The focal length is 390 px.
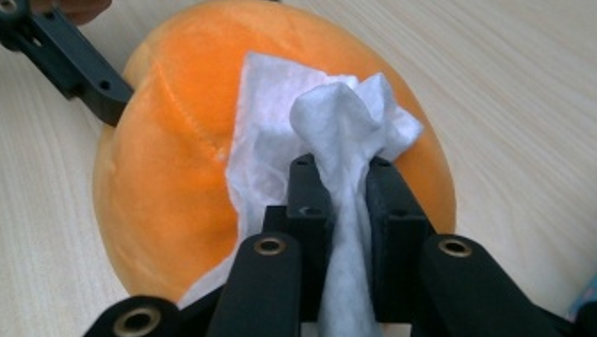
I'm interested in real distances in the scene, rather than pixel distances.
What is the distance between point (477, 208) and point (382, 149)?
0.129m

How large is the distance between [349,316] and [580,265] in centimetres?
17.8

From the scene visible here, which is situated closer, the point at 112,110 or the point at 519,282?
the point at 112,110

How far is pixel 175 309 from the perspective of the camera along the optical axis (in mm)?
59

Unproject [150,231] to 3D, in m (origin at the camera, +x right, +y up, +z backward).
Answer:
(-0.041, -0.017, -0.106)

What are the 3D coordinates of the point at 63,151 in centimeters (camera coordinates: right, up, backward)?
(-13.8, 1.0, -22.6)

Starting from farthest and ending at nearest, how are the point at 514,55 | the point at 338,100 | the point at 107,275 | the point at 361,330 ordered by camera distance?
the point at 514,55, the point at 107,275, the point at 338,100, the point at 361,330

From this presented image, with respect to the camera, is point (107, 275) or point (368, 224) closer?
point (368, 224)

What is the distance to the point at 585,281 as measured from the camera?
0.187 meters

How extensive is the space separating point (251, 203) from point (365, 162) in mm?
31

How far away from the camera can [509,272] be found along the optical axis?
190 millimetres

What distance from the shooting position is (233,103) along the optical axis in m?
0.106

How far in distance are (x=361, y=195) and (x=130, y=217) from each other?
0.216 feet

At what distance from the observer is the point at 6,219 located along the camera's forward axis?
20.1 centimetres

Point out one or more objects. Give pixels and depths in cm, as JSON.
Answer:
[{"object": "bunched white wipe", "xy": [315, 133], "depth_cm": 9.2}]

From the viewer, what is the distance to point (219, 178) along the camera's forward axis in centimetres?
10.2

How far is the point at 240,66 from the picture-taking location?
0.363 ft

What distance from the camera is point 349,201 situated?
0.089 metres
